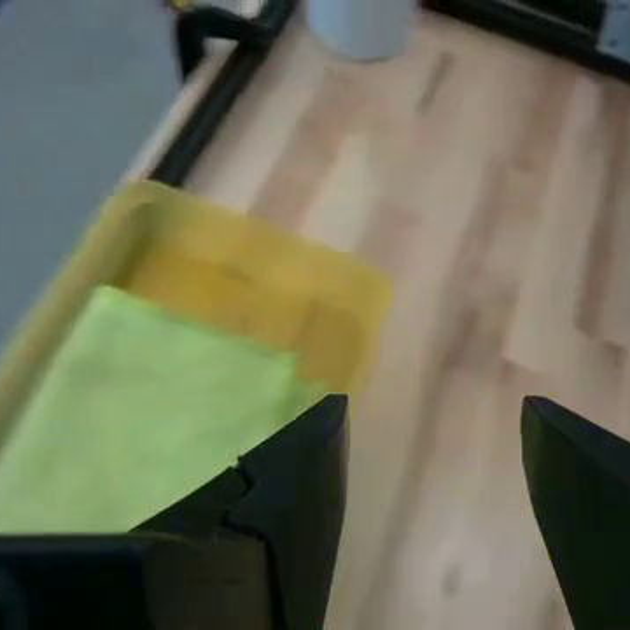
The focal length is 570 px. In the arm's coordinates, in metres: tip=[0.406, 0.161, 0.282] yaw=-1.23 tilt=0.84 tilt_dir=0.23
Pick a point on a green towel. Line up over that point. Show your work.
Green towel: at (137, 420)
Where the gripper would land: (351, 557)
Offset right in the picture: about -0.122 m
Offset up in the picture: about 0.062 m
Picture right, in the arm's axes = (cos(yaw), sin(yaw)) = (cos(-1.23), sin(-1.23)) = (0.334, -0.942)
Picture up, in the arm's axes = (-sin(yaw), cos(yaw)) = (0.942, 0.334)
Move = offset right * picture right + offset up * picture up = -0.122 * (0.334, -0.942) + 0.062 * (0.942, 0.334) = (0.018, 0.136) m
Goal = tip + move = (0.406, 0.161) + (0.018, 0.136) = (0.424, 0.297) m
Distance to move = sqrt(0.018^2 + 0.136^2) = 0.137 m
Lined up to begin with (within 0.02 m)? 0.137 >= 0.02, so no
